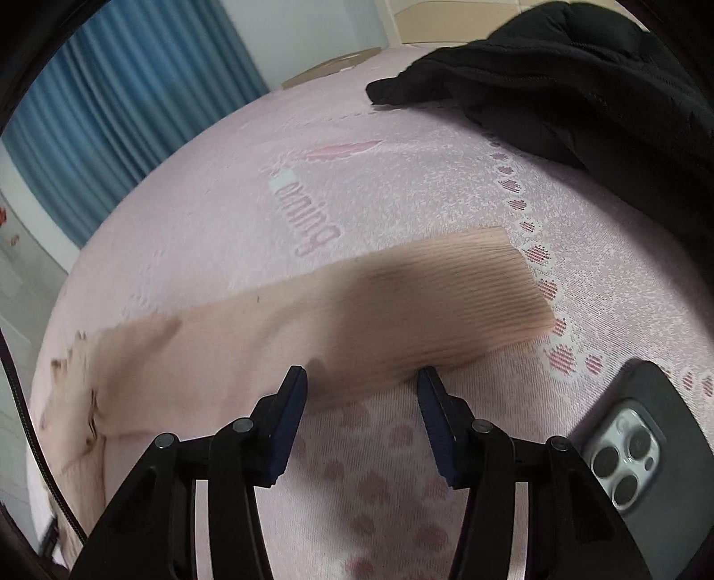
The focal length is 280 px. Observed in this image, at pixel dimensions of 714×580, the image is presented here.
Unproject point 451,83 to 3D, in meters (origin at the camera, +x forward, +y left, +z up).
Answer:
(0.229, -0.102, 0.251)

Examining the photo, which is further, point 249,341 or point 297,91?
point 297,91

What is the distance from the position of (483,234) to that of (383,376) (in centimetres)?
11.1

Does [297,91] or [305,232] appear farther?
[297,91]

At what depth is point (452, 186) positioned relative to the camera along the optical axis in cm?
20.5

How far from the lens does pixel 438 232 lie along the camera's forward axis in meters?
0.181

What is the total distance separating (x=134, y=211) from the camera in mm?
603

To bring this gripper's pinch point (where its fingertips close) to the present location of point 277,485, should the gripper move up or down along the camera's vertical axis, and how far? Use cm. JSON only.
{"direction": "down", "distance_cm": 5.8}

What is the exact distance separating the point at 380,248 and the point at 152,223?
1.667 ft

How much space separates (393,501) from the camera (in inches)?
4.01

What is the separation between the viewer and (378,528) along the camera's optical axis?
9.5 centimetres

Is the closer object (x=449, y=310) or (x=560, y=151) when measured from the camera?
(x=449, y=310)

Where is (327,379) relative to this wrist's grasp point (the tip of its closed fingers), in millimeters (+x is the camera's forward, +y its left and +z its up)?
(13, 19, -3)

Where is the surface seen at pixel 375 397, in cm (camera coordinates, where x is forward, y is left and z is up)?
(13.2, -0.7, -4.6)

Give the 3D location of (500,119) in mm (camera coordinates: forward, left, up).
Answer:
(208, -139, 185)

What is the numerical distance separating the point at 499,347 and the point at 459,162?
182mm

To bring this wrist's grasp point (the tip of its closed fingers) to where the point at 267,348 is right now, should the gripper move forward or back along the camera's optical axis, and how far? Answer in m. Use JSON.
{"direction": "forward", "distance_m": 0.035}

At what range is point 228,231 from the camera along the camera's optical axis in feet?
0.897

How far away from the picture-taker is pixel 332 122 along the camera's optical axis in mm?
382

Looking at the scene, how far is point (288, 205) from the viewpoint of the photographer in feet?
0.857

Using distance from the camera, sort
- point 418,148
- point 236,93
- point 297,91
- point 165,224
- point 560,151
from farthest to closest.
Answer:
point 236,93 → point 297,91 → point 165,224 → point 418,148 → point 560,151

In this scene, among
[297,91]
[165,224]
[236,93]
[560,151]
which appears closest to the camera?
[560,151]

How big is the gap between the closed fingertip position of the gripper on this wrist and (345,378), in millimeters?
14

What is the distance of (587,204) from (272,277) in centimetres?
26.2

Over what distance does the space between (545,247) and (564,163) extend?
0.121 meters

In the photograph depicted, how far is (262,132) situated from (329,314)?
534 mm

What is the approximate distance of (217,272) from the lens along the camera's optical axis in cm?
23.6
